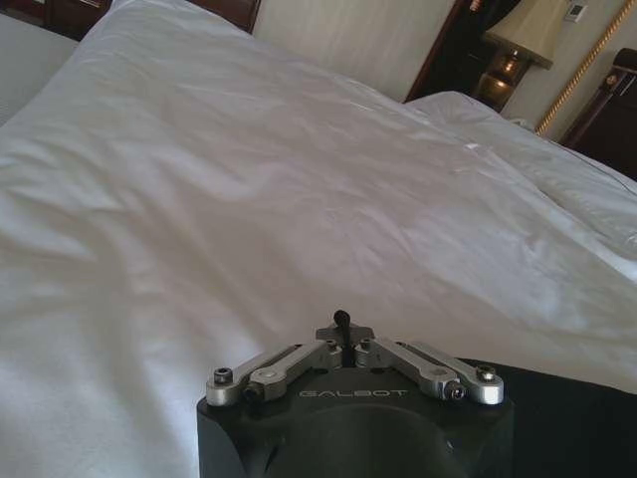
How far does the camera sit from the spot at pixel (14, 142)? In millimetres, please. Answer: The camera is 295 millimetres from the spot at pixel (14, 142).
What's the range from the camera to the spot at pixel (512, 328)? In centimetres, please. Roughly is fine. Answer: The depth is 38 centimetres.
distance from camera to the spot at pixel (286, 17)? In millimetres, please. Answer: I'd estimate 3001 millimetres.
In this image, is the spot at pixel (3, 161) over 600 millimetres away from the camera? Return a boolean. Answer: False
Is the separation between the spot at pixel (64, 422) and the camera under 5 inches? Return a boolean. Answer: False
